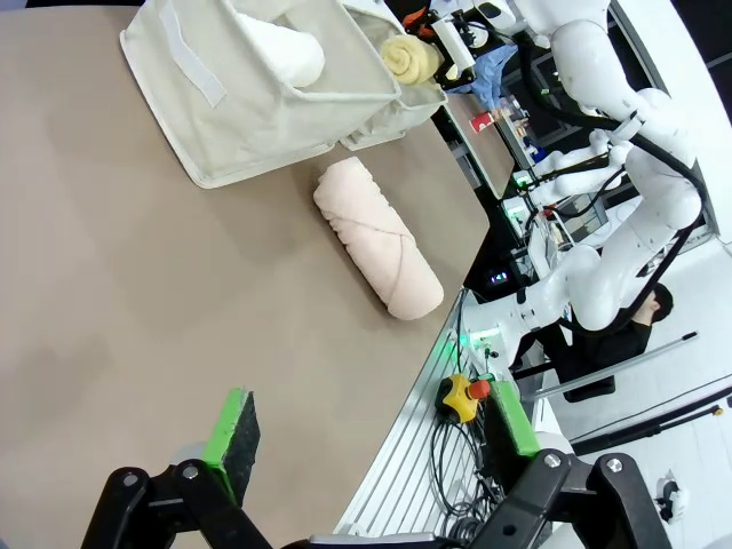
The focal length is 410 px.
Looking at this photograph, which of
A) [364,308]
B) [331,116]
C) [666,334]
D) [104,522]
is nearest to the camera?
[104,522]

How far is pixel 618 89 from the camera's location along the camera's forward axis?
0.45 meters

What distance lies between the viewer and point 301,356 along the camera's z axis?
0.39m

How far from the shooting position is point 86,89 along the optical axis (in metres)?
0.29

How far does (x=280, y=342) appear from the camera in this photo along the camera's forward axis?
380 mm

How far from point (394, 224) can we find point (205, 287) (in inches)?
9.77

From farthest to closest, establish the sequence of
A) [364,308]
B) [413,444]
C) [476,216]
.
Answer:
[476,216], [413,444], [364,308]

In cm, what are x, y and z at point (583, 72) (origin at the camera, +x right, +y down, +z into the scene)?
(29.5, -28.1, 45.7)

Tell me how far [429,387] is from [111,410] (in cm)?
68.7

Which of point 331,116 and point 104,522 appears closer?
point 104,522

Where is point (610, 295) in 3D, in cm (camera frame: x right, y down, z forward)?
(55.0, 3.3, 82.2)

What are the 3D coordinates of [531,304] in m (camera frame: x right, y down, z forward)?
(0.407, 0.059, 0.965)

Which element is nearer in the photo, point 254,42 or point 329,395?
point 254,42

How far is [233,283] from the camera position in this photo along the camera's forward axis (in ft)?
1.18

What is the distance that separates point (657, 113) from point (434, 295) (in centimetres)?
43.9

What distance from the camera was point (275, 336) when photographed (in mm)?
376

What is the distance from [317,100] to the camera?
1.087 ft

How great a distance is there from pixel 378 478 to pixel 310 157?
49.3cm

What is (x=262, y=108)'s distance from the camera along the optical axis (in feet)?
1.02

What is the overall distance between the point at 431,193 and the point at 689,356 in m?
2.55

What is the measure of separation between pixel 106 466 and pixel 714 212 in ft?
15.28

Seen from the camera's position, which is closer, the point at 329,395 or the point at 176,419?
the point at 176,419

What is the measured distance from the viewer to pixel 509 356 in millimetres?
1039
